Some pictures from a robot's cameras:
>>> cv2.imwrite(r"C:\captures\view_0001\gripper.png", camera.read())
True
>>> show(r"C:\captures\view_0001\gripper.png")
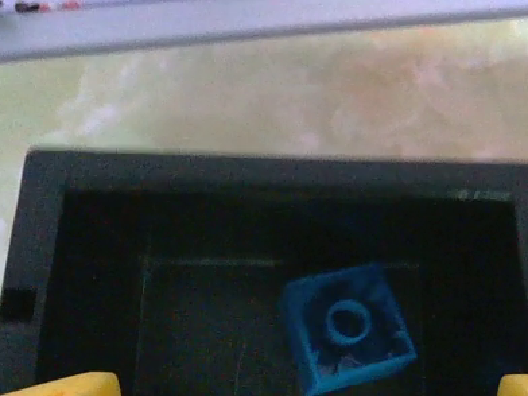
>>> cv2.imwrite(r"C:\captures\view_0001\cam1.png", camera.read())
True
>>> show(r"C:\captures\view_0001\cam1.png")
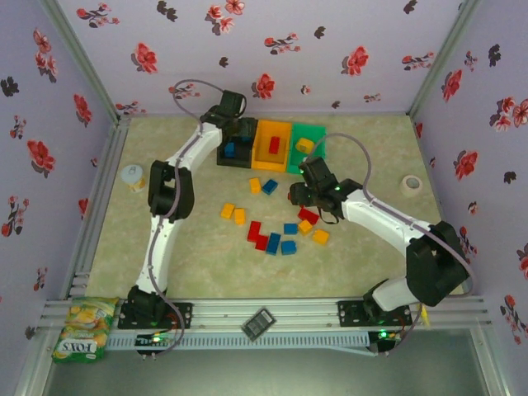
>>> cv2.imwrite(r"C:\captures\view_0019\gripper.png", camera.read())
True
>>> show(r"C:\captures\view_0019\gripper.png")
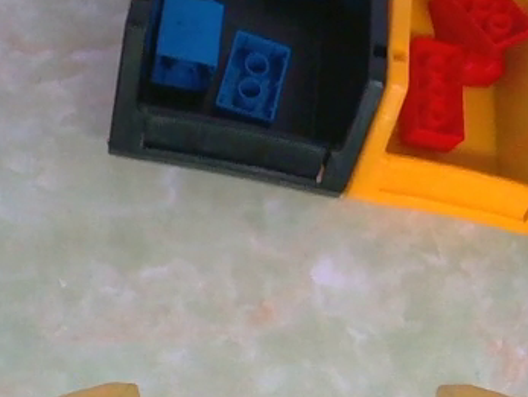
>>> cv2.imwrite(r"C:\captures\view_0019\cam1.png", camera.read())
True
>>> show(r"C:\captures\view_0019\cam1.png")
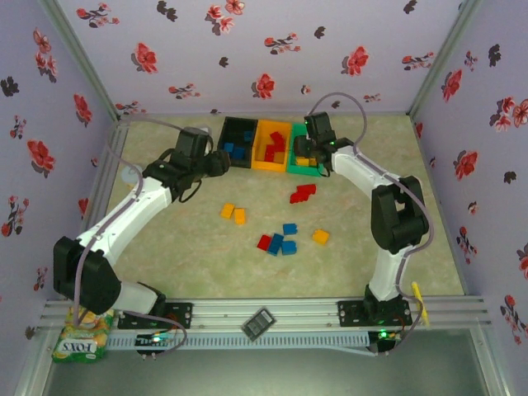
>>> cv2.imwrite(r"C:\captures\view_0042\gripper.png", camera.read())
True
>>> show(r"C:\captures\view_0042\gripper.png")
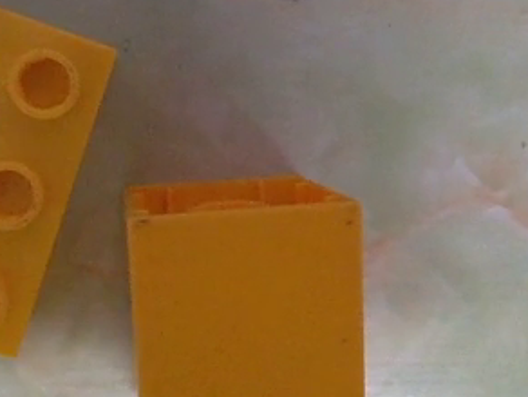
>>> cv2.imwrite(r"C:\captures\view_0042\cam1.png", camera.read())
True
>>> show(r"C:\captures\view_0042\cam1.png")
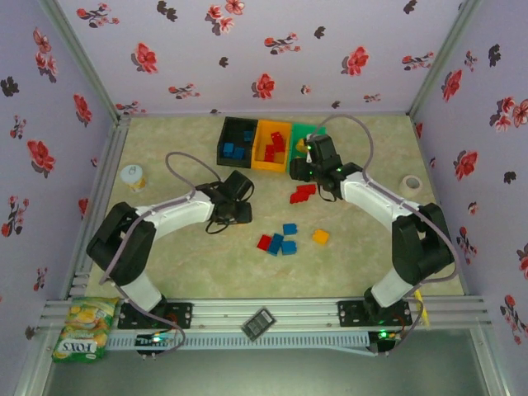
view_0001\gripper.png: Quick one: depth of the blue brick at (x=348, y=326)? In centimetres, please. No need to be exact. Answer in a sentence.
The camera sees the blue brick at (x=348, y=326) at a depth of 16 cm.

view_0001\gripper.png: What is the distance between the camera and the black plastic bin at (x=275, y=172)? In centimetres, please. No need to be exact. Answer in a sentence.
The distance between the lens and the black plastic bin at (x=275, y=172) is 12 cm.

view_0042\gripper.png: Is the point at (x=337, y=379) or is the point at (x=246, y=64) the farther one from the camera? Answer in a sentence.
Checking the point at (x=337, y=379) against the point at (x=246, y=64), the farther from the camera turns out to be the point at (x=246, y=64).

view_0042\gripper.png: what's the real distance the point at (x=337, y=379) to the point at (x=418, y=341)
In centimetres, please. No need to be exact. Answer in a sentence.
distance from the point at (x=337, y=379) to the point at (x=418, y=341) is roughly 4 cm

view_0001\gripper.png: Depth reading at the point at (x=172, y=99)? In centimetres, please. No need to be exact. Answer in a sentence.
The point at (x=172, y=99) sits 21 cm from the camera.

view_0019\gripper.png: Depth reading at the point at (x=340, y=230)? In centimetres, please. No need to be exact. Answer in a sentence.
In camera coordinates, the point at (x=340, y=230) has a depth of 34 cm.

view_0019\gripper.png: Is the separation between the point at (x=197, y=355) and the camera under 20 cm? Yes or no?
No.

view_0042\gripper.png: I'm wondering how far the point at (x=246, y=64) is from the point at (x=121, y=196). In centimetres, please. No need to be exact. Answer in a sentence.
The estimated distance from the point at (x=246, y=64) to the point at (x=121, y=196) is 3 cm.

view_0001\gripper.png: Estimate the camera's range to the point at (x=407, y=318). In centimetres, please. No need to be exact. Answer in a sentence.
From where the picture was taken, the point at (x=407, y=318) is about 18 cm away.

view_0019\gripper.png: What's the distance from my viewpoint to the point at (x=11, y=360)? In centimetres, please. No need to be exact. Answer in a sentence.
In camera coordinates, the point at (x=11, y=360) has a depth of 28 cm.

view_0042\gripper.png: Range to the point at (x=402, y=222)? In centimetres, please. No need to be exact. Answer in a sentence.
The estimated depth of the point at (x=402, y=222) from the camera is 13 cm.

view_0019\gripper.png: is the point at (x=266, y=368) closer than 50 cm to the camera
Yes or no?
Yes.

